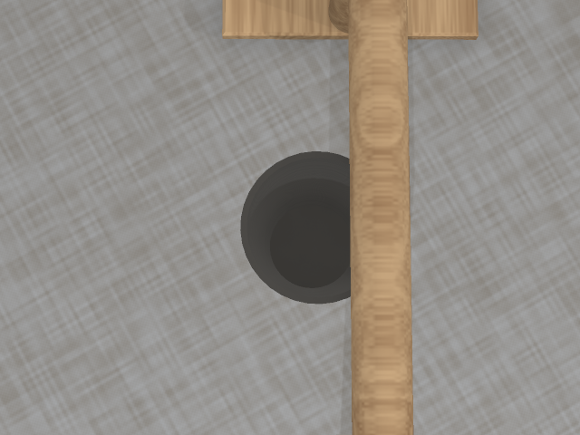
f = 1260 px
Relative to the camera, the cup near (x=301, y=227) sits at a depth of 26.5 inches.
Of pixel (x=325, y=283) and pixel (x=84, y=260), the one in front from the camera's view is pixel (x=325, y=283).
The camera sees pixel (x=434, y=14) at a depth of 31.1 inches.
